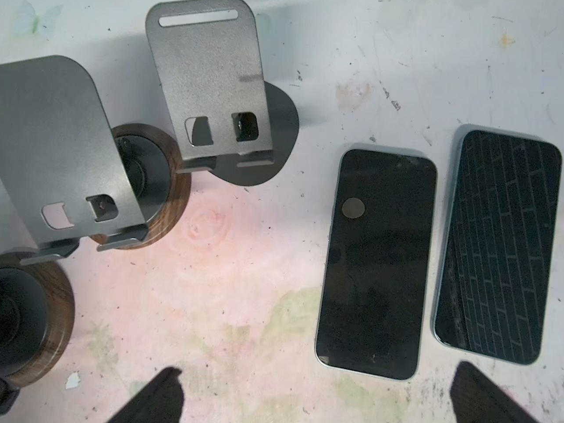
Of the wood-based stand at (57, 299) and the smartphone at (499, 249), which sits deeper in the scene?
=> The wood-based stand.
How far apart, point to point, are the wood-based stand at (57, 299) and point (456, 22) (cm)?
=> 37.0cm.
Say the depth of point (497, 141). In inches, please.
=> 7.9in.
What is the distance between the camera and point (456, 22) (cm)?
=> 22.8cm.
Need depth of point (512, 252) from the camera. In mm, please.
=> 190mm.
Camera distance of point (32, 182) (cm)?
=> 18.6cm.
